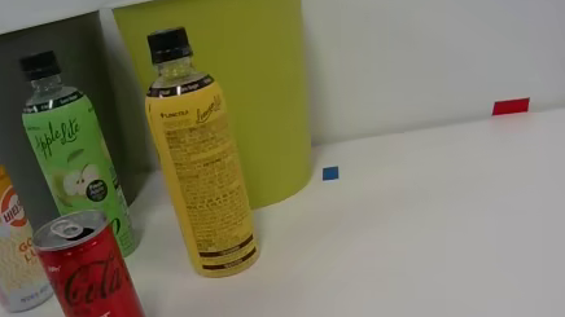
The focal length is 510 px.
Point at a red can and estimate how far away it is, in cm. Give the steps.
Location: (92, 286)
Edge pixels: (59, 301), (130, 274)
Size in the image = sqrt((130 - 59)^2 + (301 - 274)^2) = 76 px
Actual size ≈ 5.1 cm
Distance = focal length * actual size / size in the image = 510 * 5.1 / 76 = 34.2 cm
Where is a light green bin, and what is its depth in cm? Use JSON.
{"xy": [239, 80], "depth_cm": 48.7}
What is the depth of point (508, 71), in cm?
64.3
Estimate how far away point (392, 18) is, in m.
0.62
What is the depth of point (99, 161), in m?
0.47
